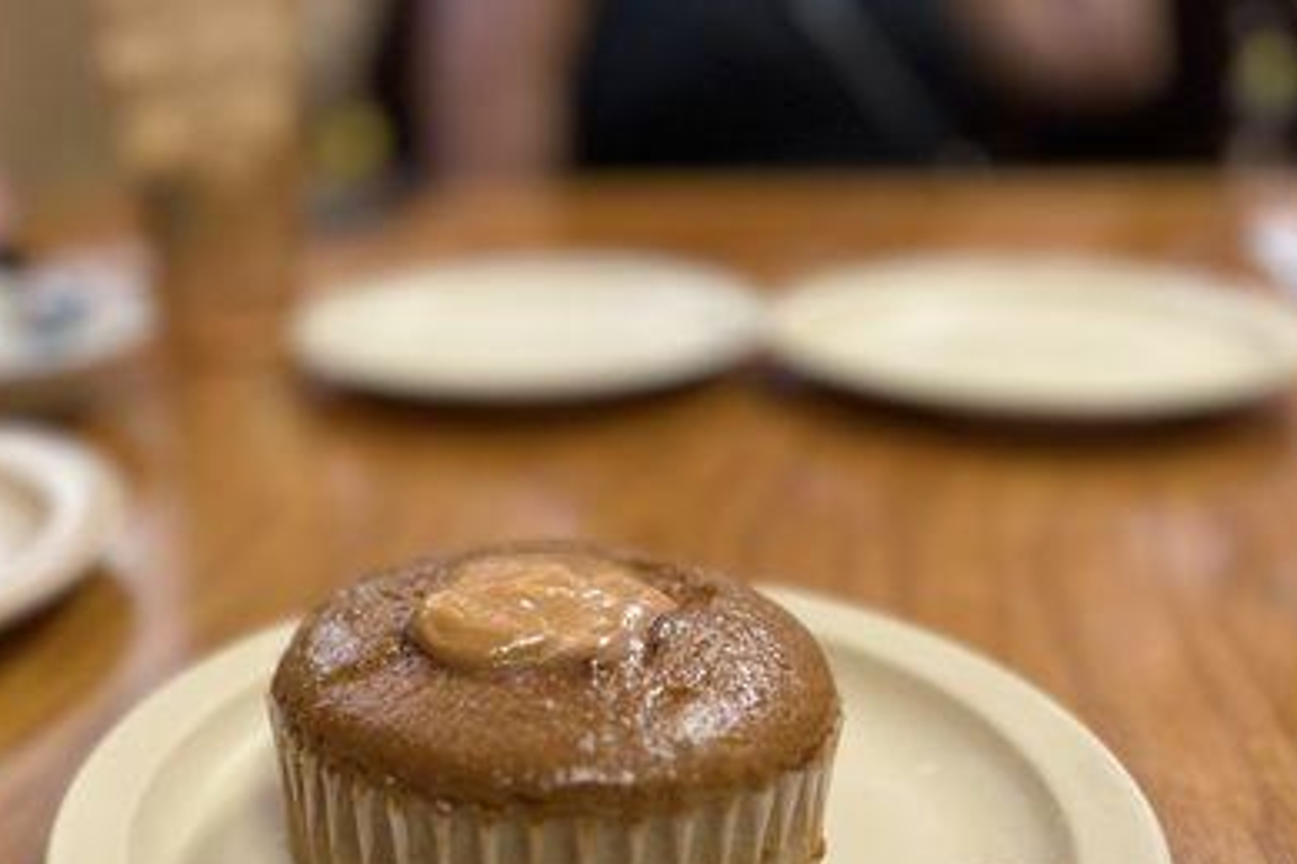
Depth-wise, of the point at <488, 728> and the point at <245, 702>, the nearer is the point at <488, 728>.
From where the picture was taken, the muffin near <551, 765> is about 36.6 centimetres away.
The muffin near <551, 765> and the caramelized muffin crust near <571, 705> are 1.2 centimetres apart.
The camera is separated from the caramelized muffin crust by 37.3 centimetres.
